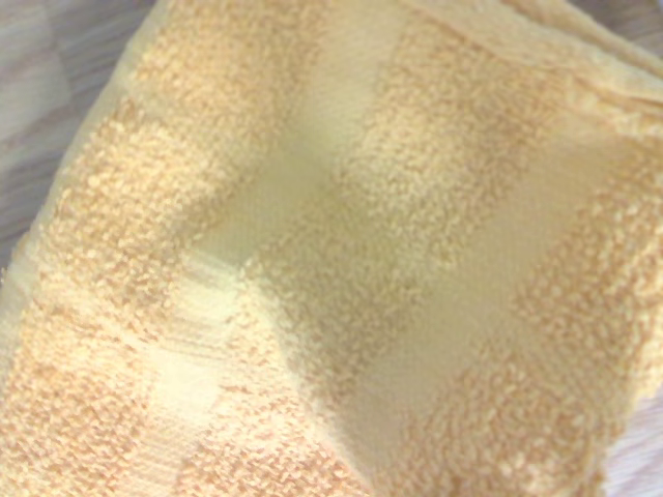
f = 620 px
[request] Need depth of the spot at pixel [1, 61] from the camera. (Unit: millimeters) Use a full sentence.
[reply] Looking through the camera, the spot at pixel [1, 61] is about 172 millimetres away.
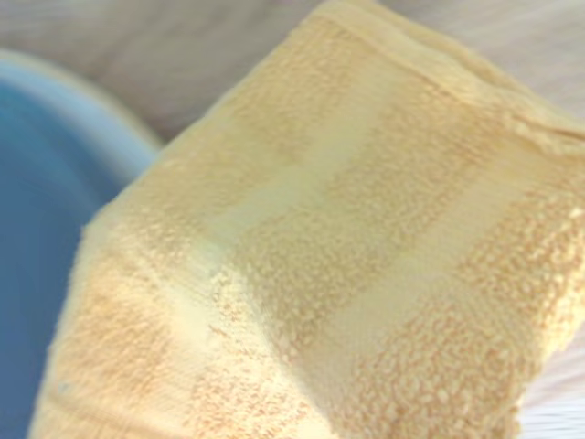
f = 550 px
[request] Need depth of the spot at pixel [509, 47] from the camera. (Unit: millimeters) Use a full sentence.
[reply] Looking through the camera, the spot at pixel [509, 47] is about 201 millimetres away.
